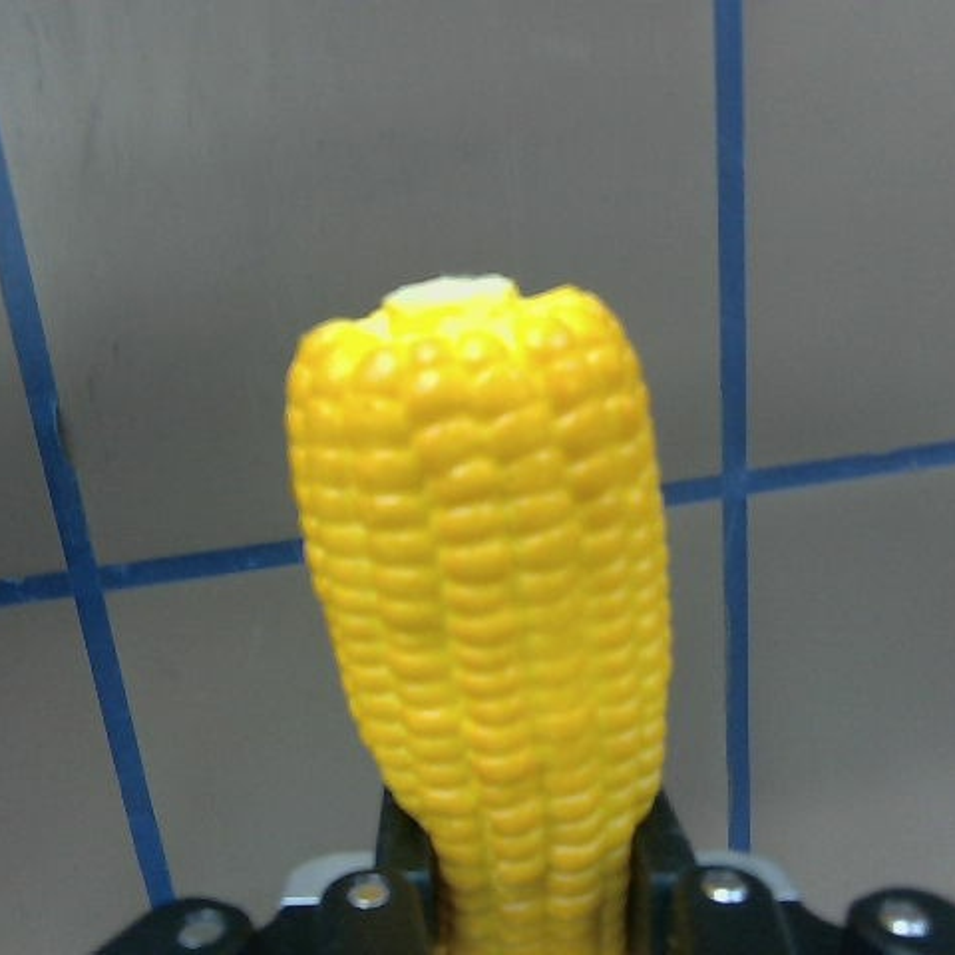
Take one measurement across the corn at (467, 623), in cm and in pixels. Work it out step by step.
True size: about 4.4 cm
Endpoints: (333, 640), (667, 600)
Size in the image = sqrt((667 - 333)^2 + (640 - 600)^2) = 336 px
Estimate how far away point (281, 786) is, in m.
0.35
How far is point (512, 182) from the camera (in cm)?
30.0
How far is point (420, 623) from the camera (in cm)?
11.3
